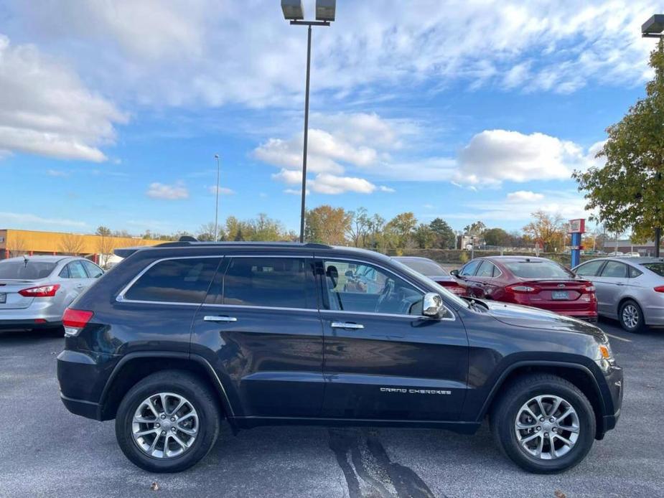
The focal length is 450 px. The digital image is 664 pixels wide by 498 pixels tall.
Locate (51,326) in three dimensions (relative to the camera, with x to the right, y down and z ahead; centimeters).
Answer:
(-485, 135, 773)

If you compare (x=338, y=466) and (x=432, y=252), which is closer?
(x=338, y=466)

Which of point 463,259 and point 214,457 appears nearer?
point 214,457

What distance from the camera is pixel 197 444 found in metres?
3.50

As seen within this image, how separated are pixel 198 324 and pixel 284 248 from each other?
94cm

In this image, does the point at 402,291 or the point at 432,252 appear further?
the point at 432,252

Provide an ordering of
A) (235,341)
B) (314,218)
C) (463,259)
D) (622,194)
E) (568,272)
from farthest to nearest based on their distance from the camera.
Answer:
(463,259) > (314,218) > (622,194) > (568,272) > (235,341)

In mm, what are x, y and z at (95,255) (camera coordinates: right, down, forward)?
(-24467, 707, 46344)

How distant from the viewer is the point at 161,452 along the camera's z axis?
354cm

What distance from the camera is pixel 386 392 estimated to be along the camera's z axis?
11.5 ft

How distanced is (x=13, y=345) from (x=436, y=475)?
7.65m

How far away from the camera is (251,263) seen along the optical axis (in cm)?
376

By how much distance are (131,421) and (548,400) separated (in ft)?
10.9

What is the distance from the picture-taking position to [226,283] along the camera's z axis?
370 centimetres

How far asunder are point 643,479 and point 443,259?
47653 millimetres

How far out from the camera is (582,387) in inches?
147

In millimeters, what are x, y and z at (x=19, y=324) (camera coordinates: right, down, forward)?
(-5205, 1262, 7457)

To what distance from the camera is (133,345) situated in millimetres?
3486

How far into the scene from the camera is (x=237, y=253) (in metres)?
3.79

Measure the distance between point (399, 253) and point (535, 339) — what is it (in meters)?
41.9

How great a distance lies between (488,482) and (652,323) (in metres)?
7.13

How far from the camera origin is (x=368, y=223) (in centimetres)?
4906

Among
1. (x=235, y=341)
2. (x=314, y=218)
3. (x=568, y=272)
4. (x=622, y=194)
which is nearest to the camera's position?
(x=235, y=341)
